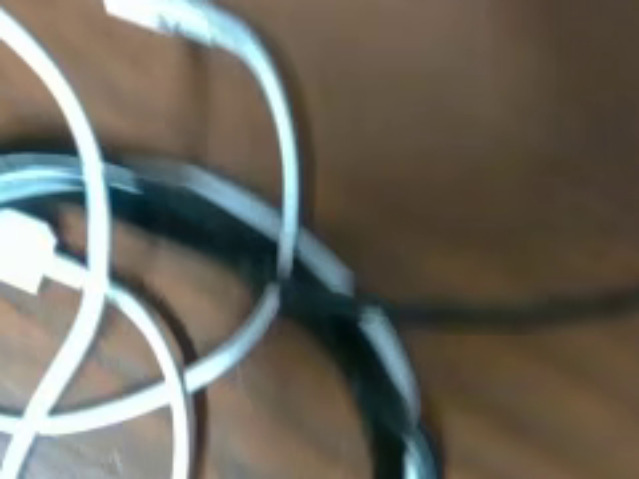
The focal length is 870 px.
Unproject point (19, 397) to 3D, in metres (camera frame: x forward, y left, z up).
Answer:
(0.175, 0.064, -0.034)

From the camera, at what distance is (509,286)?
0.193m

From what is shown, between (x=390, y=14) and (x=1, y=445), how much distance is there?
12.4 cm

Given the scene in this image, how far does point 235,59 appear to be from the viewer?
0.622ft

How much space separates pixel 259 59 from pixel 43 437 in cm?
9.3

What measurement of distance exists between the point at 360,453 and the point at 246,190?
0.060 metres

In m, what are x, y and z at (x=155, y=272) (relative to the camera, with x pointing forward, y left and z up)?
(0.182, 0.035, -0.007)

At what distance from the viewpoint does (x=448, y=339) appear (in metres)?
0.190

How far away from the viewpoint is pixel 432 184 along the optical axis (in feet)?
0.632

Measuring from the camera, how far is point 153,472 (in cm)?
17.7

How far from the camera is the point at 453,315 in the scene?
0.190 m

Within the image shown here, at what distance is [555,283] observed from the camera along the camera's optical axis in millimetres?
194

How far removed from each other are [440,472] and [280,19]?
0.332 ft

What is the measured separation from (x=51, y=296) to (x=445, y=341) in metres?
0.083

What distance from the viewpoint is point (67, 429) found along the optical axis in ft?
0.576

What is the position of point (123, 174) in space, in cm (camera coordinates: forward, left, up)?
(18.3, 4.2, 1.4)

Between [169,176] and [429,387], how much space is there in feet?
0.230

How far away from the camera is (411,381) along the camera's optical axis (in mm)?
187
